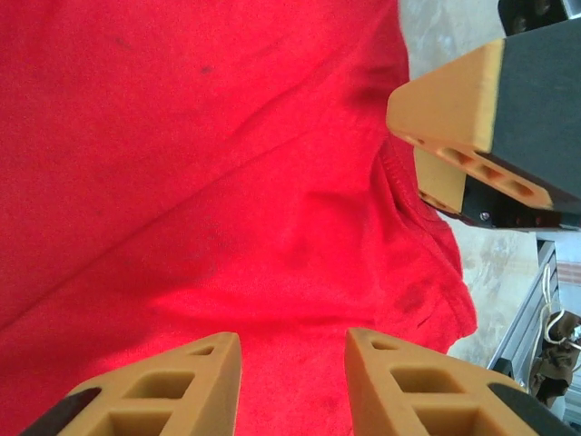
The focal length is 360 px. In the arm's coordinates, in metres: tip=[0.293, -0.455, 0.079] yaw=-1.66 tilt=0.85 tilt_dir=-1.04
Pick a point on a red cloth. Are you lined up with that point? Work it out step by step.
Red cloth: at (206, 177)
Spot straight below the gripper: (206, 311)
Error right in the image: about -0.001 m
Error up in the image: about 0.048 m
Image right, in the arm's axes = (cos(yaw), sin(yaw)) = (cos(-1.66), sin(-1.66)) = (-0.089, -0.996)
Image up, in the arm's axes = (-sin(yaw), cos(yaw)) = (0.996, -0.089)
Move = error right * image right + error up * image up = -0.001 * (-0.089, -0.996) + 0.048 * (0.996, -0.089) = (0.048, -0.003) m
Target = tip + move = (0.293, -0.455) + (0.048, -0.003) = (0.341, -0.458) m
Distance to move = sqrt(0.048^2 + (-0.003)^2) = 0.048 m
Lined up (within 0.02 m)? 0.048 >= 0.02, so no
